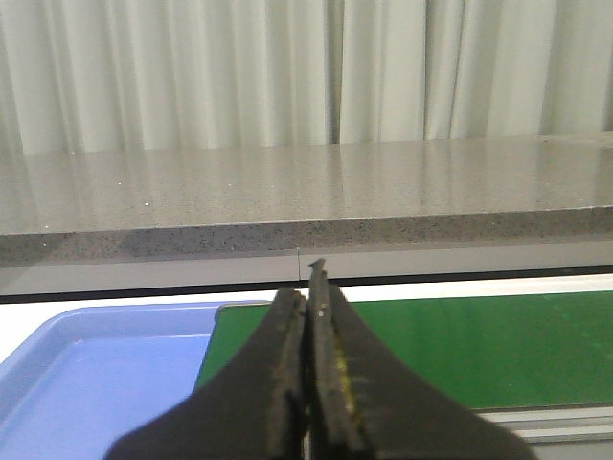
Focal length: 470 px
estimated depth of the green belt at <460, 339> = 37.8 cm.
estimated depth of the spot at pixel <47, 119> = 113.0 cm.
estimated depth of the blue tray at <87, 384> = 44.3 cm.
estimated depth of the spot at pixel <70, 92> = 111.5 cm.
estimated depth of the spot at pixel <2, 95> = 108.9 cm.
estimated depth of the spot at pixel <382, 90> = 115.3 cm.
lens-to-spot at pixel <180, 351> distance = 48.7 cm.
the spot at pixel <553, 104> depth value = 119.3 cm.
